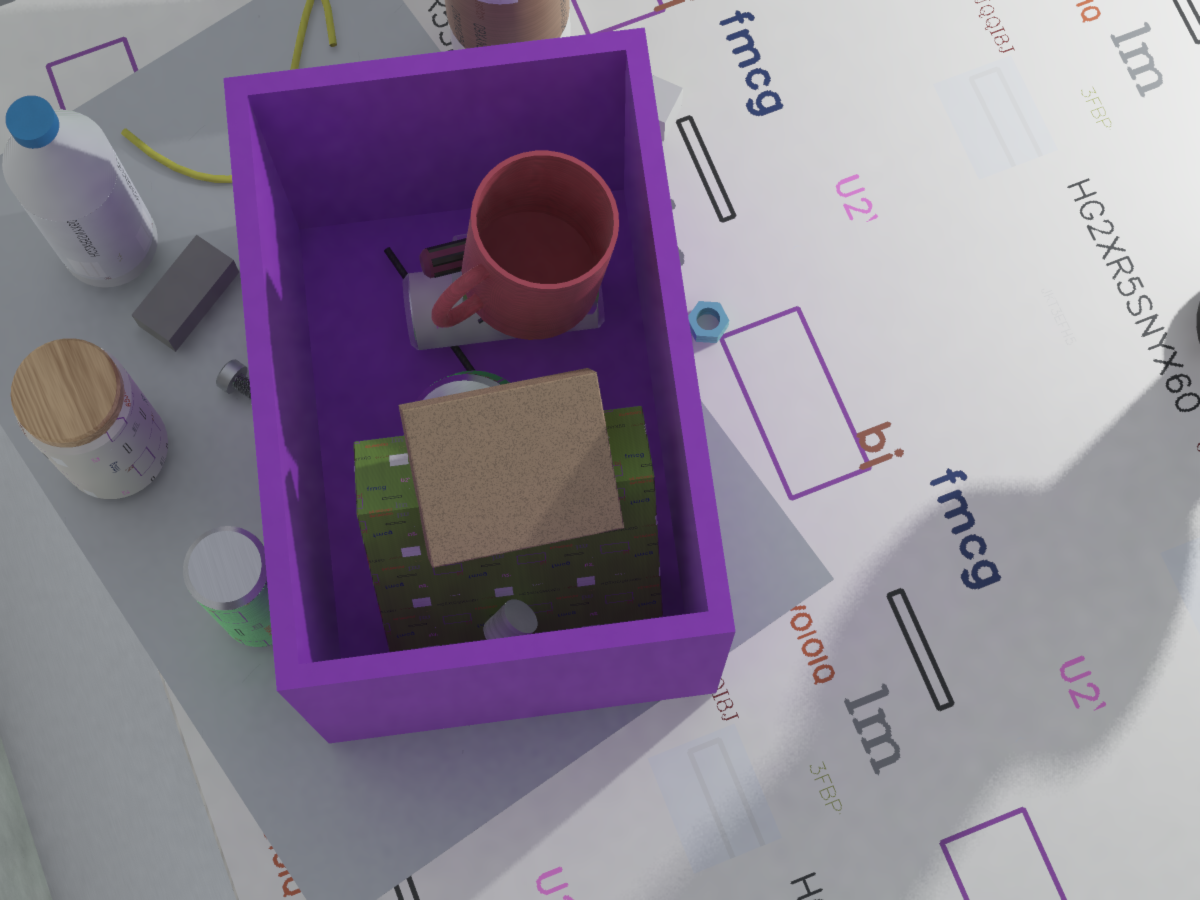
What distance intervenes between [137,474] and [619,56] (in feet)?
1.406

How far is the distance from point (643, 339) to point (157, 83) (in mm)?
405

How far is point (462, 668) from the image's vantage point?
1153mm

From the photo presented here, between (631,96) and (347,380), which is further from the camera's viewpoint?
(347,380)

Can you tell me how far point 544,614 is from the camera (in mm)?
1308

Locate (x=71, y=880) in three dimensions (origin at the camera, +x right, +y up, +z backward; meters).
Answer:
(-0.521, -0.424, -2.012)

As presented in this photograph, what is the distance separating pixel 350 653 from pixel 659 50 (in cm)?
49.4

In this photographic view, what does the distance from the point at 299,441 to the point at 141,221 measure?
0.752 feet

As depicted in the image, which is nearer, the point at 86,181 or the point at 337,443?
the point at 86,181

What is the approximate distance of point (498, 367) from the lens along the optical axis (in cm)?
142.4

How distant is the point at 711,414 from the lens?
55.80 inches

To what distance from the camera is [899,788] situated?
1347 millimetres

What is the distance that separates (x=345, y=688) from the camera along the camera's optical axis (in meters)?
1.166

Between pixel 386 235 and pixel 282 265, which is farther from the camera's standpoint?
pixel 386 235

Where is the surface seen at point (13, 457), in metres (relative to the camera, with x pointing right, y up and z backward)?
(-0.612, -0.008, -2.131)

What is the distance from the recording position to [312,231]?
1453 mm

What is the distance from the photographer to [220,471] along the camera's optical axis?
140.8cm
